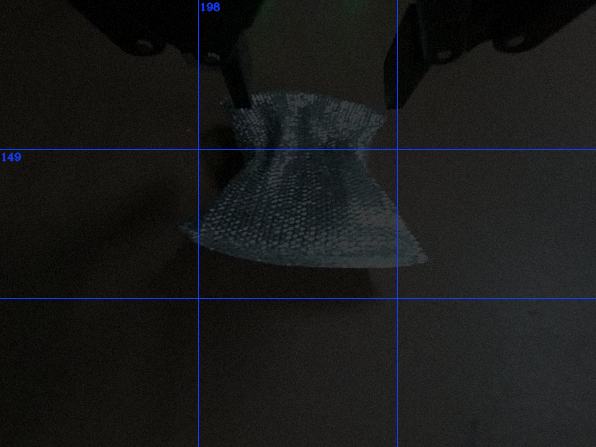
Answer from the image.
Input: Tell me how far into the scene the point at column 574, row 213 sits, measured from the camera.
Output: around 179 mm
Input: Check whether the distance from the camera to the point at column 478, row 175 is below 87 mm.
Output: no
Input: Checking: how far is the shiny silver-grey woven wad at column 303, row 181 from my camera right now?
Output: around 147 mm
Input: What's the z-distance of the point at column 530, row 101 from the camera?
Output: around 243 mm
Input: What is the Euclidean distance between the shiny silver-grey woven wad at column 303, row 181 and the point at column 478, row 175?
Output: around 107 mm
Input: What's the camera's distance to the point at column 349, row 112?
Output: around 175 mm
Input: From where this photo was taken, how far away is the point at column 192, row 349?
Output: around 130 mm
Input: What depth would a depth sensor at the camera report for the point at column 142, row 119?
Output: around 213 mm
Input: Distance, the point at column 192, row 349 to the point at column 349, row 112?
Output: around 126 mm
